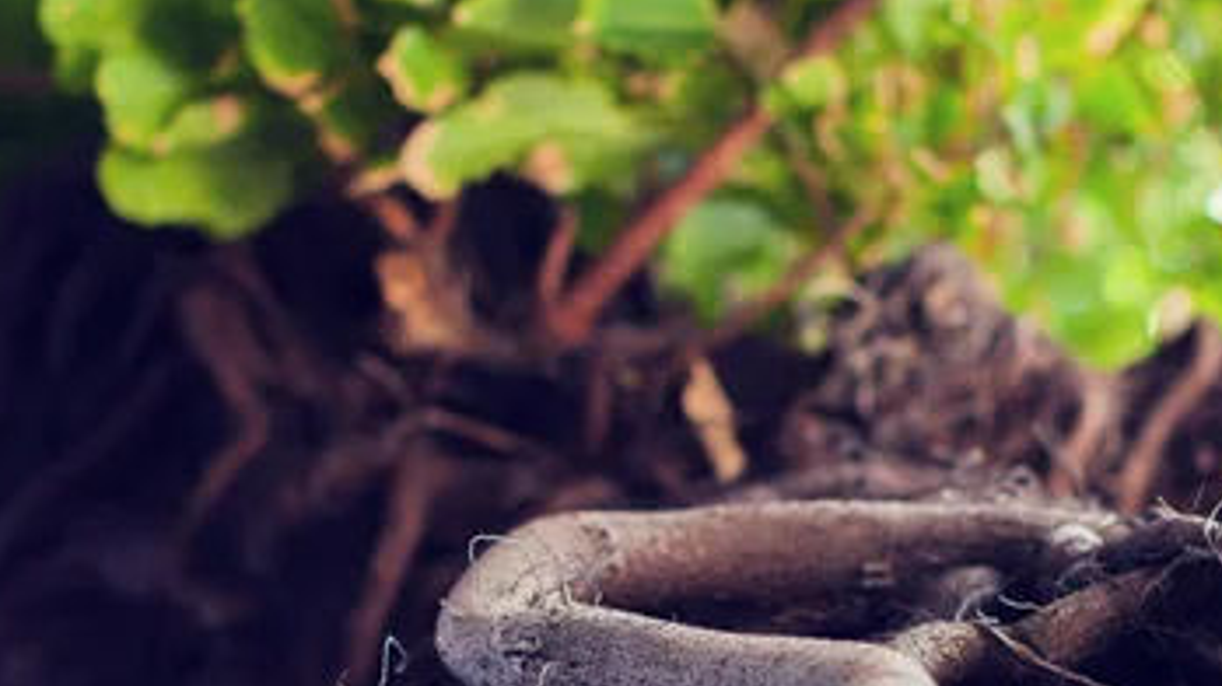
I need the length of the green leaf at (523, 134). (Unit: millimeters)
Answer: 84 mm
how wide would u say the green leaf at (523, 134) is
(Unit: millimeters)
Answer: 44 mm
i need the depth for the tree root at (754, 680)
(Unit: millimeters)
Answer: 699 mm
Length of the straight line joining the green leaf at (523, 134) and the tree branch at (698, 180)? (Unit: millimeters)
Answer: 70 mm
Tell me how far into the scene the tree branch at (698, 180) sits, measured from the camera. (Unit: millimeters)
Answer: 997 mm
